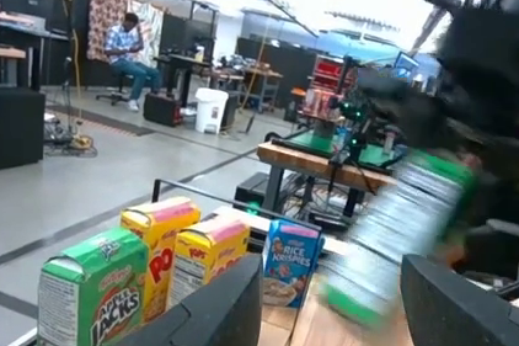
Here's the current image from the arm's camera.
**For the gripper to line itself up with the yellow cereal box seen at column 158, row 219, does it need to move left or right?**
left

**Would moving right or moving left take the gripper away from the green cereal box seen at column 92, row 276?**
right

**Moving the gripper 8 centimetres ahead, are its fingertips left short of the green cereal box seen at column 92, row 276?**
Yes

